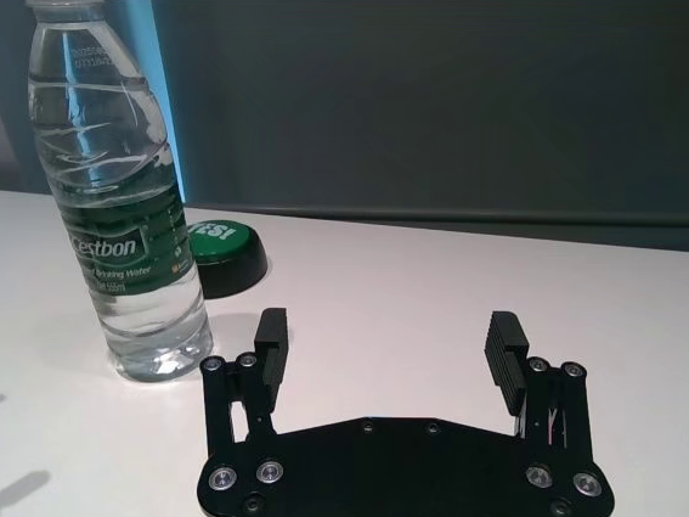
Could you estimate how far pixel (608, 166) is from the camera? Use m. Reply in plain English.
Maybe 0.585 m.
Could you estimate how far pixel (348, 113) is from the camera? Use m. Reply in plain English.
Maybe 0.620 m.
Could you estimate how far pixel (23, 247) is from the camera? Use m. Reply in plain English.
Maybe 0.512 m.
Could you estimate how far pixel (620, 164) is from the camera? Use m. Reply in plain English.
Maybe 0.581 m.
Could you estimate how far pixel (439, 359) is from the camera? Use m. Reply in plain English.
Maybe 0.347 m.
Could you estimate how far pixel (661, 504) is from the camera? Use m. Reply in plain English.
Maybe 0.243 m.
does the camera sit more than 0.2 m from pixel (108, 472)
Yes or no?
yes
